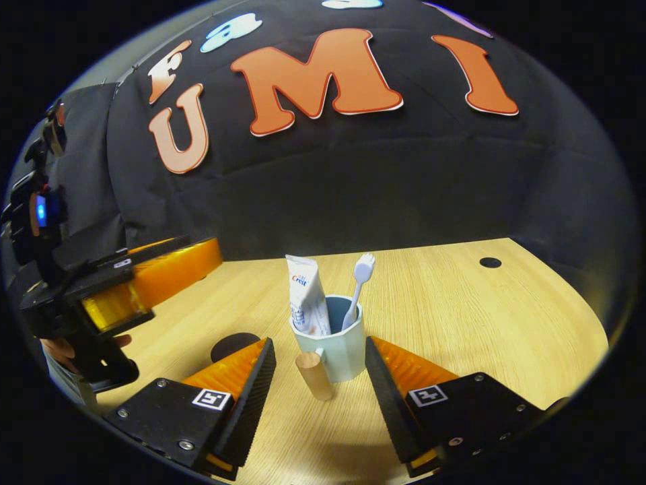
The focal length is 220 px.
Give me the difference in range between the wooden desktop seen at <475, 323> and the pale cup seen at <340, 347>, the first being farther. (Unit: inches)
2.2 inches
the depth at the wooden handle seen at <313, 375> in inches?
6.7 inches
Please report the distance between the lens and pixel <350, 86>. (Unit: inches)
13.9 inches
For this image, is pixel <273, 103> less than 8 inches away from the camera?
no
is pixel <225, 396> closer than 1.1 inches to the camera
no
